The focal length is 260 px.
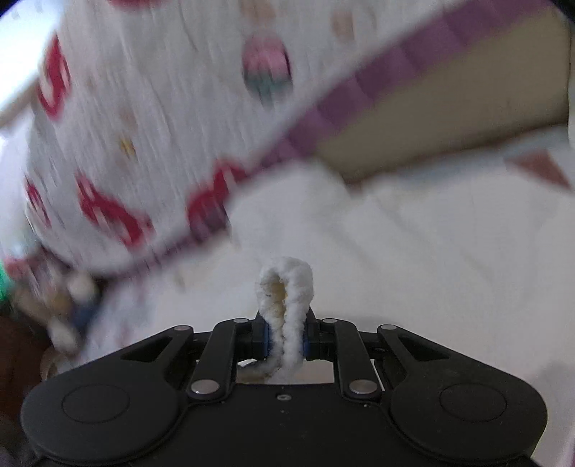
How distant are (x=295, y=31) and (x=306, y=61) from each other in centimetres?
3.7

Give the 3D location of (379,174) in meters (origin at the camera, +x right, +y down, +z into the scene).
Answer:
(0.123, -0.094, 0.326)

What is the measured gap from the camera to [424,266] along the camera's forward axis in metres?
0.21

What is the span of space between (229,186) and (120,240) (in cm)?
44.7

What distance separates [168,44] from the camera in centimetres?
23.6

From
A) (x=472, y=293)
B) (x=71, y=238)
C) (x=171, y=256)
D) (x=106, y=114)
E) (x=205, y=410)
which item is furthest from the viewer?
(x=71, y=238)

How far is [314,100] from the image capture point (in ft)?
0.88

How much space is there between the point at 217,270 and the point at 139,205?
0.24 metres

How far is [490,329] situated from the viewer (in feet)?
0.48

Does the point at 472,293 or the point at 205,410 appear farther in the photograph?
the point at 472,293

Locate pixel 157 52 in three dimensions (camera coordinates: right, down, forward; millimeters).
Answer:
(-161, -247, 246)

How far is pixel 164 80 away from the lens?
10.97 inches

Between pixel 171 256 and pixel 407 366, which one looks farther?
pixel 171 256

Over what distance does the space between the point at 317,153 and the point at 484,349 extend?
28.5cm

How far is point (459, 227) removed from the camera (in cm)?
21.2

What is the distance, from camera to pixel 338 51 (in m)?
0.22

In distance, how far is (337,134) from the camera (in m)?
0.30

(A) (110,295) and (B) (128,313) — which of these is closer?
(B) (128,313)

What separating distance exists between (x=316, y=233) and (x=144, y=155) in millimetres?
317

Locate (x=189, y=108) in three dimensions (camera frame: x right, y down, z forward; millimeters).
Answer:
(-127, -184, 309)

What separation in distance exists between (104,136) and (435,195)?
512 millimetres

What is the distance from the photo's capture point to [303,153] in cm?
33.1

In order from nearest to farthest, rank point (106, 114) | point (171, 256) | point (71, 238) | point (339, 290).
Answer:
point (339, 290) < point (106, 114) < point (171, 256) < point (71, 238)
